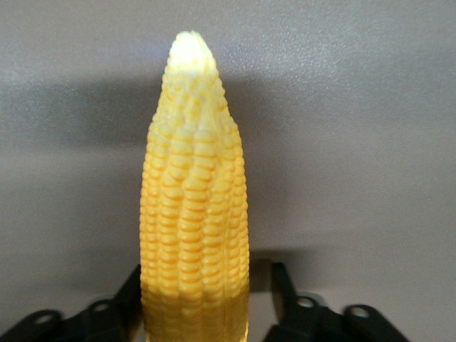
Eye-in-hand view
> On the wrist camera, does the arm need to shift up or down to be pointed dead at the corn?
up
